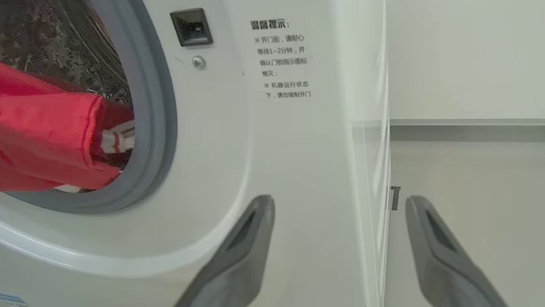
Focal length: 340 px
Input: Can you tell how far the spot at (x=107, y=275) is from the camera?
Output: 0.393 m
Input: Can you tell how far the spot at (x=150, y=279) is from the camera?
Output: 0.373 m
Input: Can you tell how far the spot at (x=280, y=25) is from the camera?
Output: 0.181 m
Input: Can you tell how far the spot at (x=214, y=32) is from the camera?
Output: 0.213 m
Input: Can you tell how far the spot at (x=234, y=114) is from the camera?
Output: 0.241 m
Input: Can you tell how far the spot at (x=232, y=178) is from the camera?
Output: 0.276 m
